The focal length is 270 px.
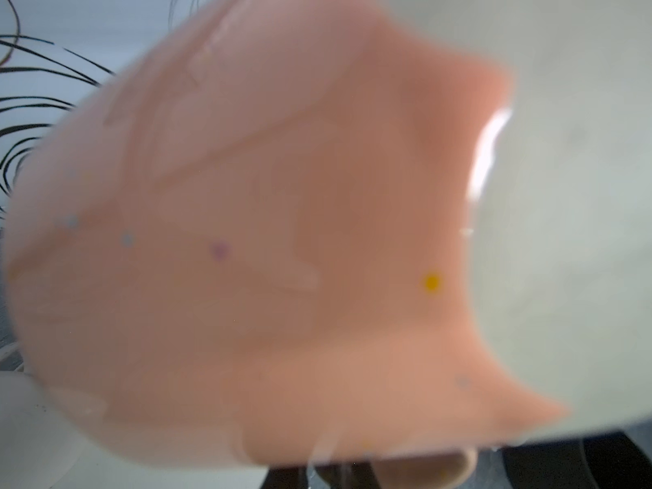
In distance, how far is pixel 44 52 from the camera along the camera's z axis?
290mm

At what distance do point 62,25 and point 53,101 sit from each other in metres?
0.080

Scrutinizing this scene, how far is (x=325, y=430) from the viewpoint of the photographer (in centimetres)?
7.3

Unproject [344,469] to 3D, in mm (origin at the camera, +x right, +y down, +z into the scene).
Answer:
(4, 46, 60)

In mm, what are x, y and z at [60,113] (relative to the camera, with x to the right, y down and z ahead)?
(-322, -149, 329)

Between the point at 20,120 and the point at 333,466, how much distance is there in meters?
0.469

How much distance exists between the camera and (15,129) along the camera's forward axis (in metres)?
0.313

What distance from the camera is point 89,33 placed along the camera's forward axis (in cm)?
30.0

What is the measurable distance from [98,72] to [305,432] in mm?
439

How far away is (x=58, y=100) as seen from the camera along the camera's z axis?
1.052 feet

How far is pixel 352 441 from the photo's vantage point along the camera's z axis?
7.9 cm

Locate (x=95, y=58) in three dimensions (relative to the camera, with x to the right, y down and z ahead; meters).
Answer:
(-0.268, -0.202, 0.316)

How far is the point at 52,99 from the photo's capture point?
1.040 feet

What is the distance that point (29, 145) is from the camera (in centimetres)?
32.8

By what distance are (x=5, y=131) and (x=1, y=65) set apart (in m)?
0.068

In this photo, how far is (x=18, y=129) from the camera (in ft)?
1.032
